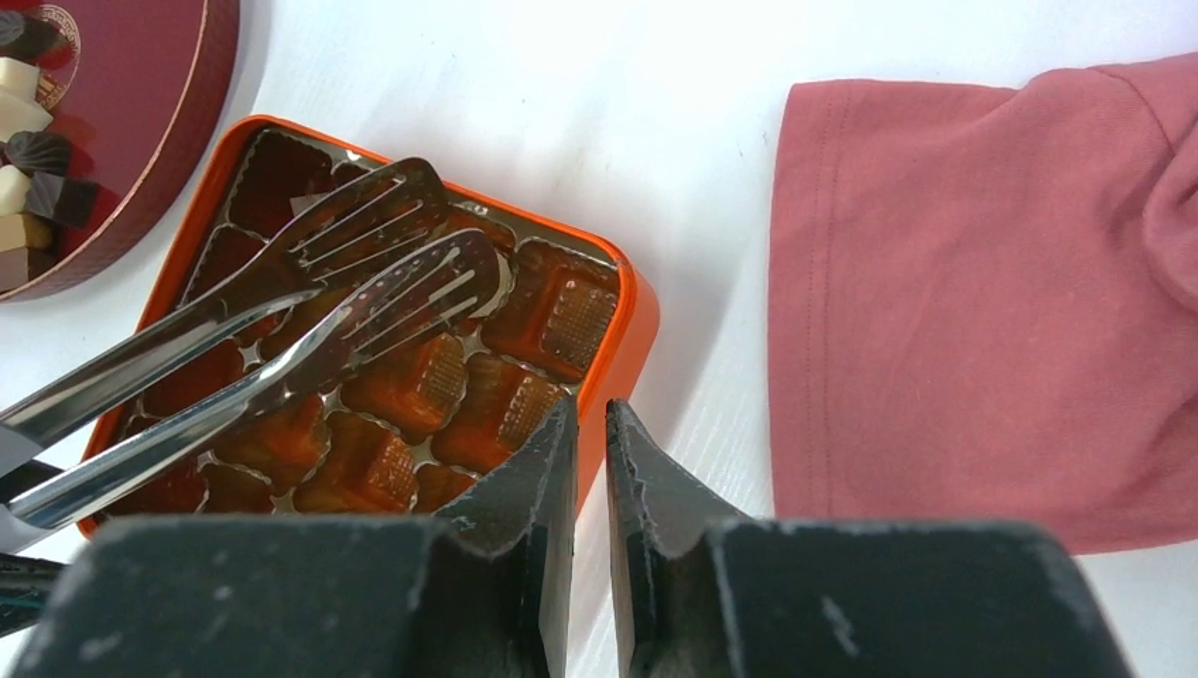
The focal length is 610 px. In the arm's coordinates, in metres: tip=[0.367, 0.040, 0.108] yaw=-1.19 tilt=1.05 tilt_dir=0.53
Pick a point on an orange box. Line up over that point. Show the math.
Orange box: at (609, 380)
Where the gripper would land: (652, 417)
Gap right in the image ≈ -0.007 m
Gap up in the image ≈ 0.012 m
Image right, in the arm's axes = (cos(yaw), sin(yaw)) = (cos(-1.19), sin(-1.19)) = (0.372, -0.928)
Image up, in the arm's axes = (-sin(yaw), cos(yaw)) = (0.928, 0.372)
Move = gap right × image right + gap up × image up = -0.007 × (0.372, -0.928) + 0.012 × (0.928, 0.372) = (0.009, 0.011) m
Target = tip + move = (0.367, 0.040) + (0.009, 0.011) = (0.376, 0.051) m
Length of the move = √(0.009² + 0.011²) = 0.014 m
Lined up already (within 0.02 m)? 0.014 < 0.02, so yes
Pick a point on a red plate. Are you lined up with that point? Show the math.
Red plate: at (130, 92)
Where the gripper would land: (652, 417)
Gap right in the image ≈ -0.288 m
Gap up in the image ≈ 0.179 m
Image right, in the arm's axes = (cos(yaw), sin(yaw)) = (cos(-1.19), sin(-1.19)) = (0.372, -0.928)
Image up, in the arm's axes = (-sin(yaw), cos(yaw)) = (0.928, 0.372)
Move = gap right × image right + gap up × image up = -0.288 × (0.372, -0.928) + 0.179 × (0.928, 0.372) = (0.059, 0.334) m
Target = tip + move = (0.367, 0.040) + (0.059, 0.334) = (0.426, 0.374) m
Length of the move = √(0.059² + 0.334²) = 0.339 m
Lined up (within 0.02 m)? 0.339 ≥ 0.02, so no
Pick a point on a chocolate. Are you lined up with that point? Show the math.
Chocolate: at (60, 198)
Where the gripper would land: (652, 417)
Gap right in the image ≈ -0.308 m
Gap up in the image ≈ 0.114 m
Image right, in the arm's axes = (cos(yaw), sin(yaw)) = (cos(-1.19), sin(-1.19)) = (0.372, -0.928)
Image up, in the arm's axes = (-sin(yaw), cos(yaw)) = (0.928, 0.372)
Move = gap right × image right + gap up × image up = -0.308 × (0.372, -0.928) + 0.114 × (0.928, 0.372) = (-0.009, 0.328) m
Target = tip + move = (0.367, 0.040) + (-0.009, 0.328) = (0.358, 0.368) m
Length of the move = √((-0.009)² + 0.328²) = 0.328 m
Lined up (within 0.02 m)? 0.328 ≥ 0.02, so no
